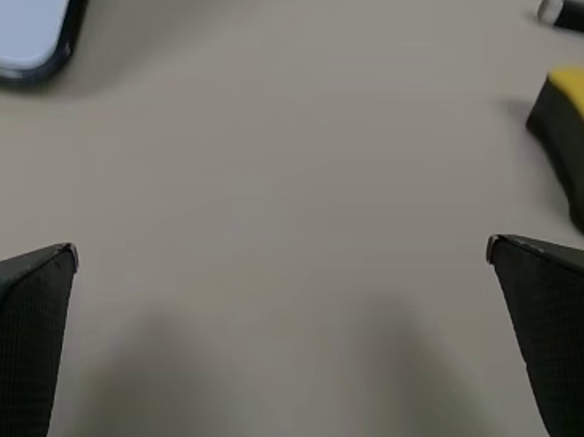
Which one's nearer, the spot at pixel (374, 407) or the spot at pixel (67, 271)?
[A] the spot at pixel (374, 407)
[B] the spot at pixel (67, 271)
[B] the spot at pixel (67, 271)
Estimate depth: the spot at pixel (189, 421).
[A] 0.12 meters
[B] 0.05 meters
[A] 0.12 meters
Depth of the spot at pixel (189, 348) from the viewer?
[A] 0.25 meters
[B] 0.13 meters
[B] 0.13 meters
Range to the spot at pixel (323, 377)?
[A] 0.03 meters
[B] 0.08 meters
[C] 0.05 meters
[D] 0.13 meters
[D] 0.13 meters
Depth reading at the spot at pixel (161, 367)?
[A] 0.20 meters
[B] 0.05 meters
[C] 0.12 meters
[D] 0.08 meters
[C] 0.12 meters
